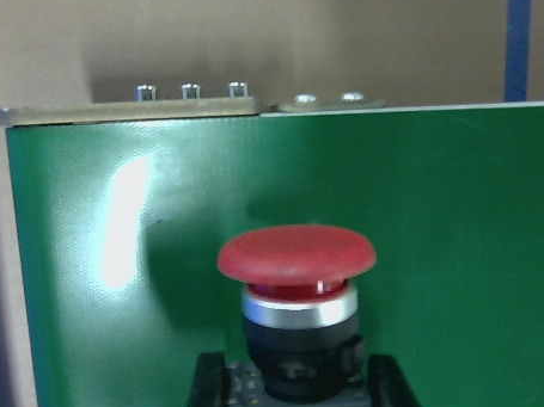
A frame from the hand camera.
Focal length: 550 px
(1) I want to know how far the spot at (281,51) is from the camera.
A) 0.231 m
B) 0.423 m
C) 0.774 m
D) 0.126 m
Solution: A)
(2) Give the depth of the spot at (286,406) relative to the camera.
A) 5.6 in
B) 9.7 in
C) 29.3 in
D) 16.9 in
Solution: A)
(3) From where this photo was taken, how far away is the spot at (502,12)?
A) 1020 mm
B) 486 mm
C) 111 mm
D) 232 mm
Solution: D)
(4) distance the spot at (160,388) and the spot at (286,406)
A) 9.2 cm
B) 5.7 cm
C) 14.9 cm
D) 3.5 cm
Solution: B)
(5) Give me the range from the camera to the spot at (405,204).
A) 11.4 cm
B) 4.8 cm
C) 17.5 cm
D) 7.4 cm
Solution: C)
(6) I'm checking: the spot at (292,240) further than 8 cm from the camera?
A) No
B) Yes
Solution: B)
